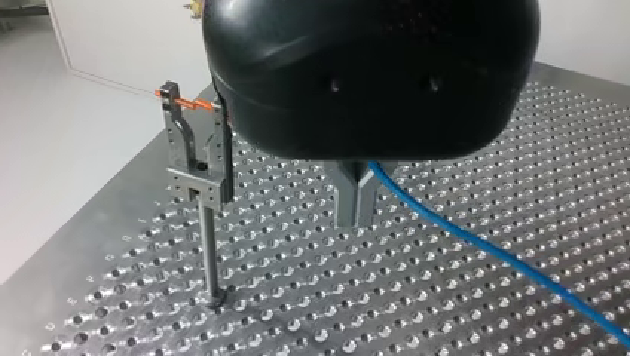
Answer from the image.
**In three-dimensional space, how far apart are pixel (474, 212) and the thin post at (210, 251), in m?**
0.247 metres

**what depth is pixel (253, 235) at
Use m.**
0.367 metres

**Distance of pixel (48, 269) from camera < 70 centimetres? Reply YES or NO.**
YES

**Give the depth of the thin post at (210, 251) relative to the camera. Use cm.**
28.3 centimetres

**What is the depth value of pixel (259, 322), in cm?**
31.0 centimetres

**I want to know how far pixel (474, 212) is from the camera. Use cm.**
41.2 centimetres

